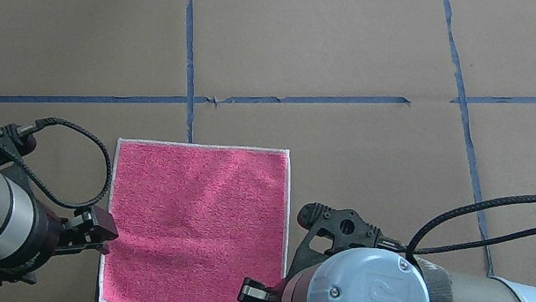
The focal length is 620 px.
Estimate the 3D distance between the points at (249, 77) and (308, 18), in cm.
13.7
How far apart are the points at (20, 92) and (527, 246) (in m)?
0.735
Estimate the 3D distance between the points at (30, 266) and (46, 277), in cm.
23.0
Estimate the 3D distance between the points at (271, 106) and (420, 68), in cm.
23.5
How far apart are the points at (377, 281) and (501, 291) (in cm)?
11.2
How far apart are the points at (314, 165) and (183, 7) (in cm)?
32.2
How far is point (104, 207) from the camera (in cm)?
83.6
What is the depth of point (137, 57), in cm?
92.2
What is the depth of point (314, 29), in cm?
94.1
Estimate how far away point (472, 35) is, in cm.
93.6
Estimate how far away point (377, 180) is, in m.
0.858
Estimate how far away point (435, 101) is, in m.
0.896
